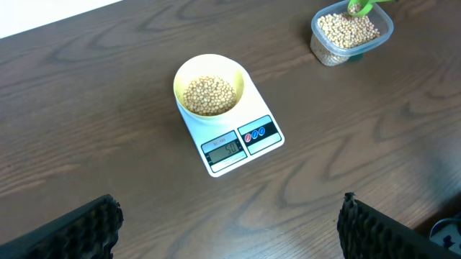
### is it lined up with the yellow bowl seen at <207, 65> within 2 cm or not
Format: JSON
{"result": false}

### how far is the yellow bowl seen at <207, 65> in front of gripper along the direction its pointing
(in cm) Format: JSON
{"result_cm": 35}

### Along the approach direction, how far must the gripper still advance to reach the scale seen at <235, 136>, in cm? Format: JSON
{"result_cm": 30}

